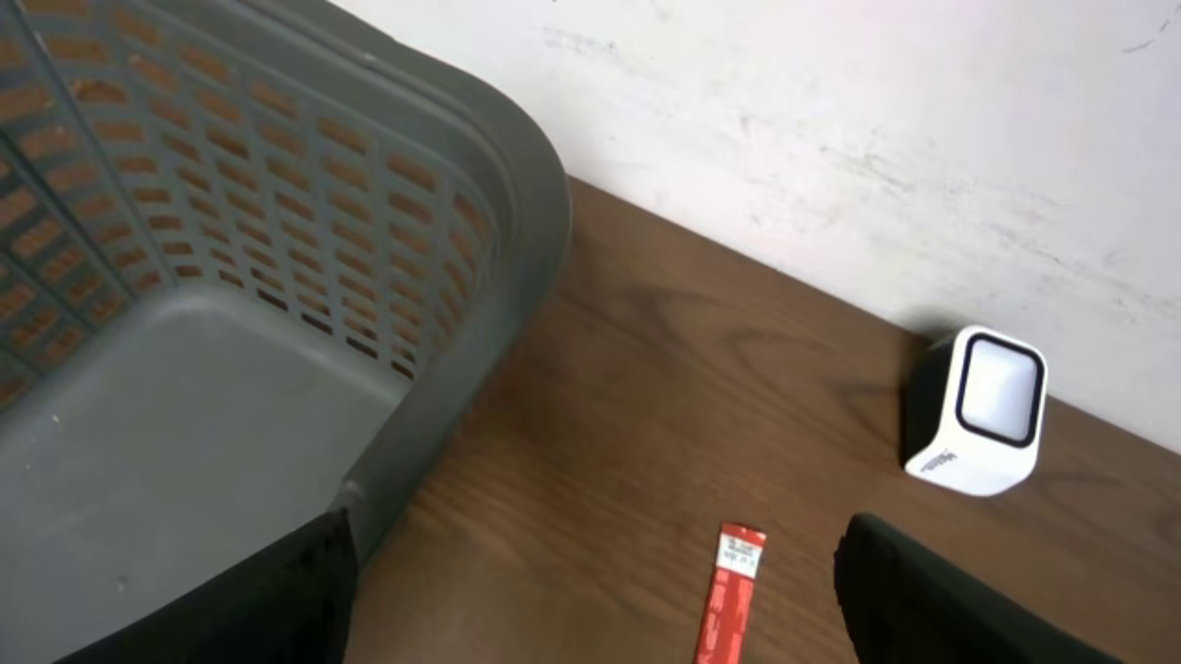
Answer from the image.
What's the depth to the red stick sachet? Answer in cm. A rough figure will do. Use a full sentence.
=> In this image, the depth of the red stick sachet is roughly 44 cm.
distance from camera to the scanner? Answer in cm. A rough figure will do. Use a full sentence.
=> The scanner appears at a camera distance of 48 cm.
length the scanner please
Answer in cm. A rough figure will do. Use a full sentence.
=> The longest measurement of the scanner is around 14 cm.
